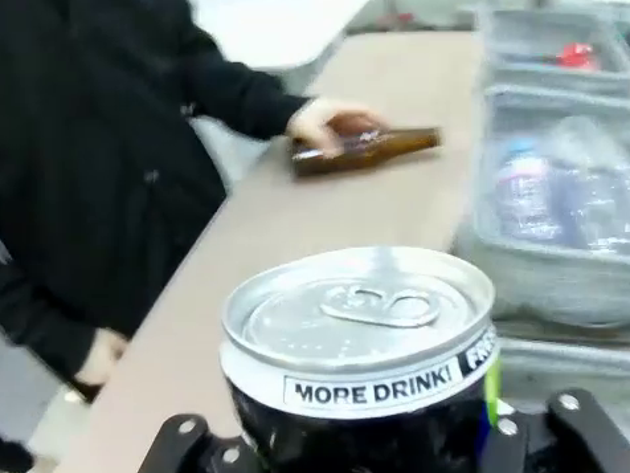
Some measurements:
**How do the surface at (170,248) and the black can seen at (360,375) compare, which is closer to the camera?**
the black can seen at (360,375)

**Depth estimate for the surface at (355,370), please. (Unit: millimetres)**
about 83 mm

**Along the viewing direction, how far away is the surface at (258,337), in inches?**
about 3.9 in

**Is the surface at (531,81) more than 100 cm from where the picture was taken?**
no

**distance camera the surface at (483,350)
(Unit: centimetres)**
about 9.0 cm

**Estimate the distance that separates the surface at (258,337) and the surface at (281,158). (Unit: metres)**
about 0.590 m

